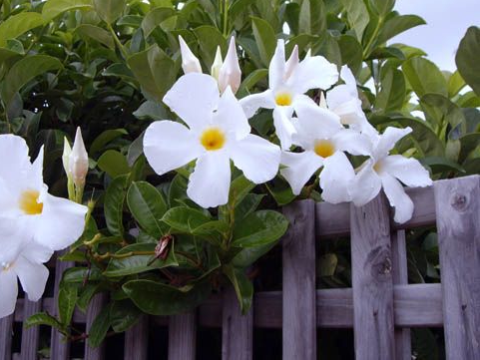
the white flower petal @ column 170, row 146_width: 3.2 cm
the cluster of white flowers @ column 290, row 127 size along longest axis: 18.8 cm
farther target (the white flower @ column 208, row 141, the green leaf @ column 166, row 296): the green leaf
object width the flower bud @ column 79, row 161: 1.3 cm
required jaw opening for the green leaf @ column 166, row 296: 2.4 cm
depth order the weathered wood plank @ column 372, row 281 vs the white flower petal @ column 170, row 146 - farther: the weathered wood plank
the white flower @ column 208, row 141 span across: 8.1 cm
